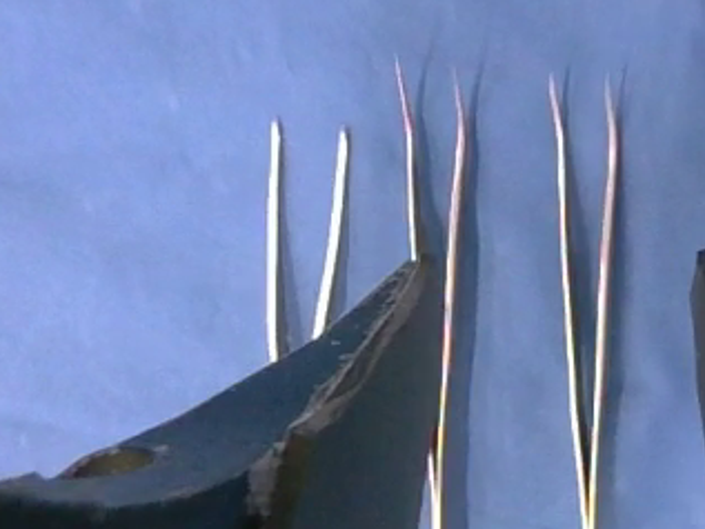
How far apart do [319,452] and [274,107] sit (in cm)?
13.7

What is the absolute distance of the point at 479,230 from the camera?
20.5 centimetres

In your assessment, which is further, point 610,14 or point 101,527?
point 610,14

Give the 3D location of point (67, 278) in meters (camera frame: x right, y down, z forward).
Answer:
(-0.062, 0.002, 0.239)

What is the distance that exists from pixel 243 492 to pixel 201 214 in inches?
6.24

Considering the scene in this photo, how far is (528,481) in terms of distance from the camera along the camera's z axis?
8.68 inches

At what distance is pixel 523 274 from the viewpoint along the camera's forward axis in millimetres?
205

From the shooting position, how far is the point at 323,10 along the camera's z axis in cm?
20.0

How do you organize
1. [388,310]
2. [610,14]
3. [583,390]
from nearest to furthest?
[388,310] < [610,14] < [583,390]

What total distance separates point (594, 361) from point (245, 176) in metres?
0.09

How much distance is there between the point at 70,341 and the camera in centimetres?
24.4

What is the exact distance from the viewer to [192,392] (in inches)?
9.39

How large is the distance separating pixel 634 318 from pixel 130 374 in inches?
4.62

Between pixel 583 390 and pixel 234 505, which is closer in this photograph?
pixel 234 505

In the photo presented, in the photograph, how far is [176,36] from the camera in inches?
8.34

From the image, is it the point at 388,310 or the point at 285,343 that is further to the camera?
the point at 285,343

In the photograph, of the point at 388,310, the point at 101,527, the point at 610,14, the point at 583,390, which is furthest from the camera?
the point at 583,390

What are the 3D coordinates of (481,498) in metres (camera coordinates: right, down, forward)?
(0.030, 0.054, 0.226)

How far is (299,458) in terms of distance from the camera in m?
0.08

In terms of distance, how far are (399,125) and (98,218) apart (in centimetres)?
7.2

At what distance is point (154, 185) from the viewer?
0.23 m

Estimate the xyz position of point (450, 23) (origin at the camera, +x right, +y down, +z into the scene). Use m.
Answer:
(0.020, -0.049, 0.193)

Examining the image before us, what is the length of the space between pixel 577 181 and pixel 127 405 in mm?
119
